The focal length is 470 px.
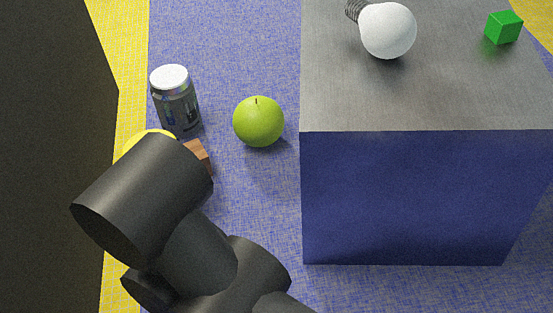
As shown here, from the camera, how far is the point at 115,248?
334 millimetres

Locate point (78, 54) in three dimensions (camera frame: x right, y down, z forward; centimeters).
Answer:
(-63.8, -32.7, 151.4)

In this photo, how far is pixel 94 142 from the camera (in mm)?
1540

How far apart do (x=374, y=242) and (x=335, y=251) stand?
48mm

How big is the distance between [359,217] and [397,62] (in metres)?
0.165

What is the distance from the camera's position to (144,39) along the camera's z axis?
2245 mm

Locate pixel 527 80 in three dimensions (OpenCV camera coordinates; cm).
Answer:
(23.5, -7.1, 43.8)

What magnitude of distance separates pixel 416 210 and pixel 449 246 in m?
0.085

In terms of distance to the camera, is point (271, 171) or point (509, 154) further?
point (271, 171)

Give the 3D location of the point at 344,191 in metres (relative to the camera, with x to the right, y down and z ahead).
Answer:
(0.068, 0.035, 0.468)

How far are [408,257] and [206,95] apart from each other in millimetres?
434

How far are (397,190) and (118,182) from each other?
27.0 centimetres

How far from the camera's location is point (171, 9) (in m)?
1.003

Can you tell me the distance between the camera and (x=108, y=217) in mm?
298

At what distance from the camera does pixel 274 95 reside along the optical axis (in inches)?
31.32

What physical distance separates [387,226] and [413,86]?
158 millimetres

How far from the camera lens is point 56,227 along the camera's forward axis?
113.9 centimetres

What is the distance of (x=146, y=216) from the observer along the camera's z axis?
30.9 centimetres

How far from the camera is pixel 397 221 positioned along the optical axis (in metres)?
0.503
